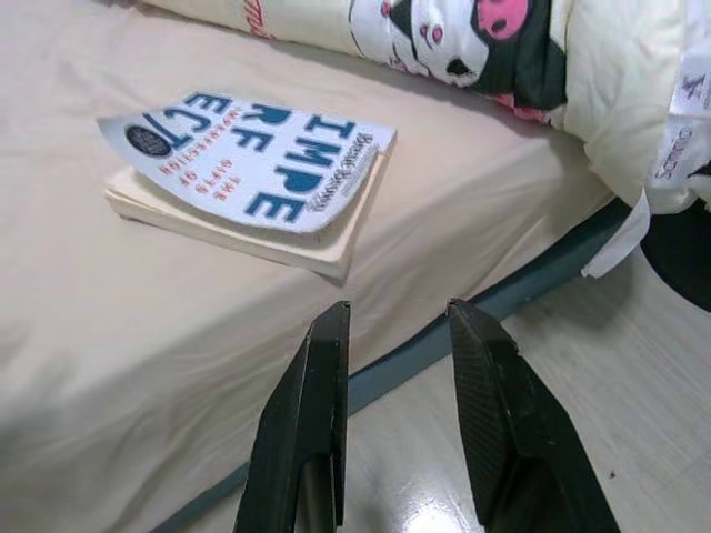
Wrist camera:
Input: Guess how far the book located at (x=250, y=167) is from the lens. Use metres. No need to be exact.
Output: I'd estimate 0.36 metres.
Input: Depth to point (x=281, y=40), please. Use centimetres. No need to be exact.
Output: Maybe 48 centimetres.
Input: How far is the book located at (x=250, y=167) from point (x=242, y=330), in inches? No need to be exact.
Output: The distance is about 5 inches.
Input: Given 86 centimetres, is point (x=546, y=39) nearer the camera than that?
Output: Yes
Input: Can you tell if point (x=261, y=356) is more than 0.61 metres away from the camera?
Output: No
